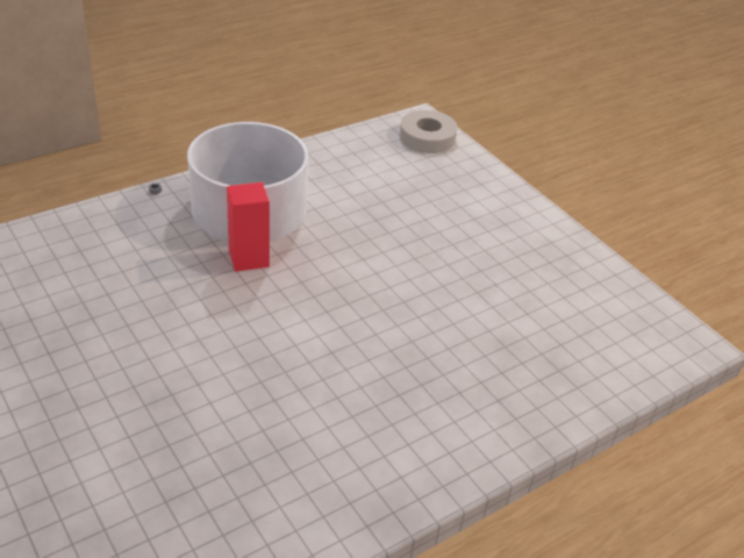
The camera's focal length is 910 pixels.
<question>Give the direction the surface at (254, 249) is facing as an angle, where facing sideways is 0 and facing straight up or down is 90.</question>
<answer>0 deg</answer>
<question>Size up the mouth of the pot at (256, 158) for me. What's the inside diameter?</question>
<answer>11.9 centimeters</answer>
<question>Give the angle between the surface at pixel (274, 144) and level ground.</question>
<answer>90 deg</answer>
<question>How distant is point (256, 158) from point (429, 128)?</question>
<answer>24.1 centimeters</answer>
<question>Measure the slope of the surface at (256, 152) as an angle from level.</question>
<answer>90 deg</answer>
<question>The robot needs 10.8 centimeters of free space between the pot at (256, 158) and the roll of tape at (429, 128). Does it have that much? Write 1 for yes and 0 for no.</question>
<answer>1</answer>
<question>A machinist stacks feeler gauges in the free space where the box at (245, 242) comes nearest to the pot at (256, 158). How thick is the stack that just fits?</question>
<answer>0.7 centimeters</answer>
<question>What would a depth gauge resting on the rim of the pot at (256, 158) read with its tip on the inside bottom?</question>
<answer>6.6 centimeters</answer>
